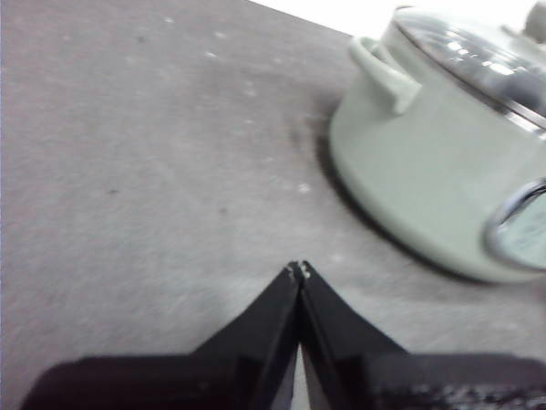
The gap from the gripper tips to the pot located at <457, 127> is around 18.9 centimetres.
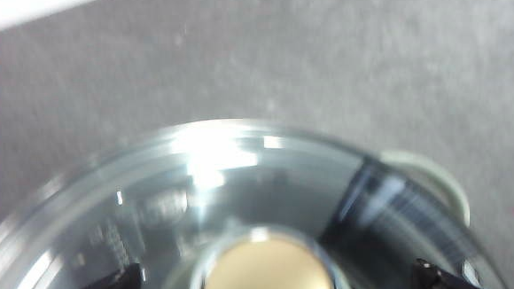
The gap from the gripper tips to the lid located at <156, 203> is around 10.8 centimetres.
